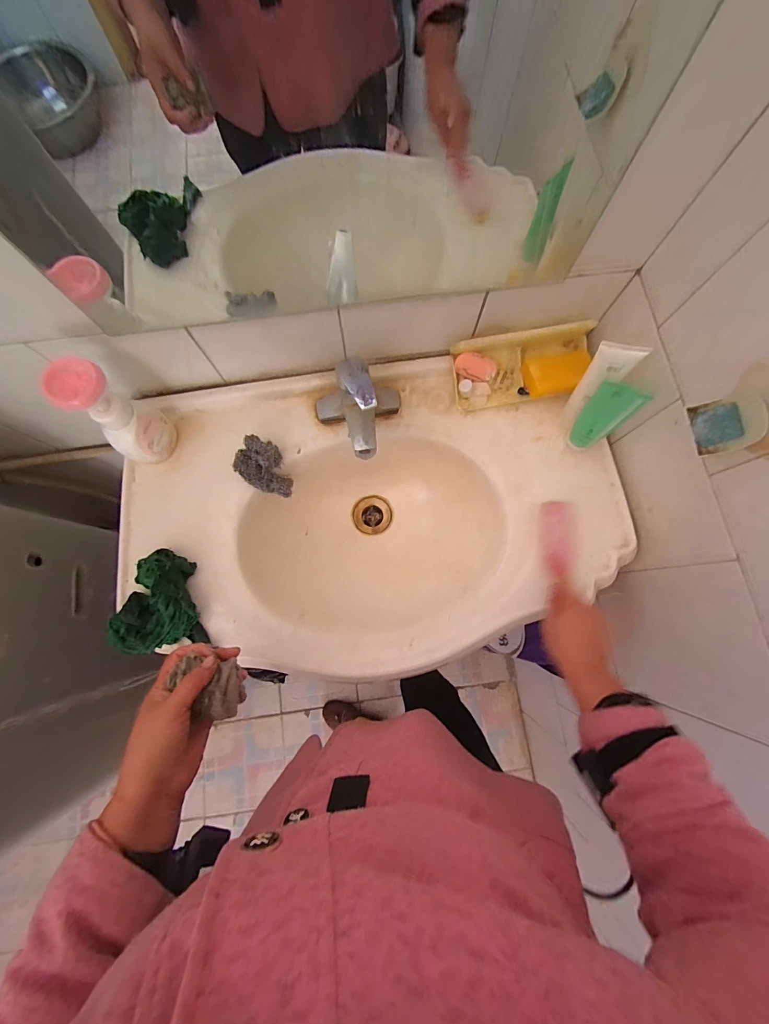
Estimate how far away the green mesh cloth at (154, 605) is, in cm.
51.9
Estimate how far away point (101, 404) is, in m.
0.488
